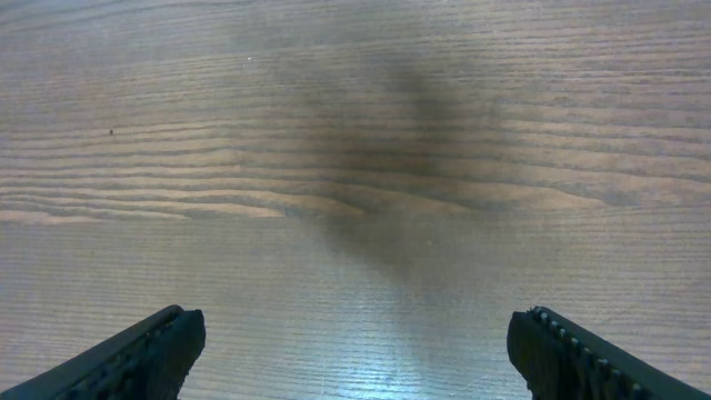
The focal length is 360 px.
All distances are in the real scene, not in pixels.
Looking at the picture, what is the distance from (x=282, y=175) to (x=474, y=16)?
194 millimetres

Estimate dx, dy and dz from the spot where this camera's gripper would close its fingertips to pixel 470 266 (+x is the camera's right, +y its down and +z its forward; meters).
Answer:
(0.075, 0.010, 0.144)

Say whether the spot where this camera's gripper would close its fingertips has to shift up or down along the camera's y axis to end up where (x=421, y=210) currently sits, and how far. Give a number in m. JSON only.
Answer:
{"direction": "up", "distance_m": 0.027}

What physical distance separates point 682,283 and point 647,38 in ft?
0.56

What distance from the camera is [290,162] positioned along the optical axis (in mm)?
274

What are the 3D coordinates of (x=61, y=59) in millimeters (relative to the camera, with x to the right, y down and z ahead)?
(-274, -131, 330)

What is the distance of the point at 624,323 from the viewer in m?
0.22

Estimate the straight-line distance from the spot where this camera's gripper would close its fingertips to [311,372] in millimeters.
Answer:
167

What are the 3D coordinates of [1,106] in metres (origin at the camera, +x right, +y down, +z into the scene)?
(-0.326, -0.087, 0.328)

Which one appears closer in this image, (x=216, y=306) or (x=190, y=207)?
(x=216, y=306)

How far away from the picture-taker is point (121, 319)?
0.27 m

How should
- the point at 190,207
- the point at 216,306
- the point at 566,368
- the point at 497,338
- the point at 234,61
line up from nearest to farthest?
the point at 566,368 → the point at 497,338 → the point at 216,306 → the point at 190,207 → the point at 234,61

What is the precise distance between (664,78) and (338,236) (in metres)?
0.25

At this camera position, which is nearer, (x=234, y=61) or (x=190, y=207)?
(x=190, y=207)

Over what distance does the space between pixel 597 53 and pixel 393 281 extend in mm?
221

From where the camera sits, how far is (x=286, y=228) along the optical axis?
263 millimetres

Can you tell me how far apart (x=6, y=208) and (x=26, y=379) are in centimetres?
14.1

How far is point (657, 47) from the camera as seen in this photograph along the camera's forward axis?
25.4 centimetres

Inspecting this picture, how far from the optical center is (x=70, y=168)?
0.30 m

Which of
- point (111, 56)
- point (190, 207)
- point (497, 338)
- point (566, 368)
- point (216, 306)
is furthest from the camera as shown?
point (111, 56)

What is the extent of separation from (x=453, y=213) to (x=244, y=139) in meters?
0.17

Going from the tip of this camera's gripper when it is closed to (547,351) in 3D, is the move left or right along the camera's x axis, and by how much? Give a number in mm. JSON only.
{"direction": "right", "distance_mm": 48}

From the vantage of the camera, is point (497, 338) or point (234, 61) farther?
point (234, 61)

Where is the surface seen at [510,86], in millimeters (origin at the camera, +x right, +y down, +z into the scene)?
(112, -84, 263)

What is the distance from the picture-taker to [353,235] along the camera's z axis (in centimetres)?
25.5

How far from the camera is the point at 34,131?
316mm

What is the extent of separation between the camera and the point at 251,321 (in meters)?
0.25
